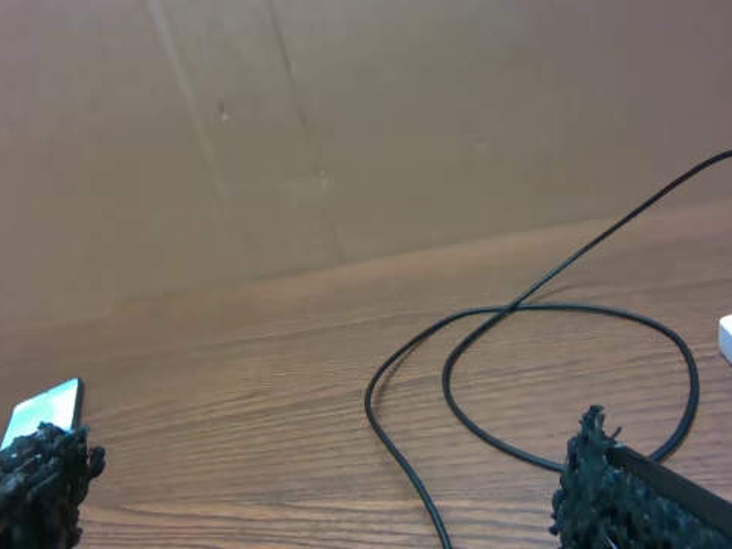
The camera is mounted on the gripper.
i need the depth for the spot at (690,505)
(in cm) A rough figure will do. about 7 centimeters
depth from camera for the spot at (206,75)
(in cm) A rough figure will do. about 58 centimeters
Of the spot at (325,166) and the spot at (41,284), which has the smaller depth? the spot at (325,166)
What's the z-distance of the spot at (41,380) from the camera? (in cm) A rough figure will do. about 58 centimeters
Need depth of the spot at (215,157) from the camera. (in cm) A rough figure will do. about 63 centimeters
Give the 3D distance separating the spot at (359,122) and the spot at (215,157). (in cm) A rough figure will do. about 19 centimeters
Range to the spot at (359,122)? (in cm) A rough figure will do. about 58 centimeters
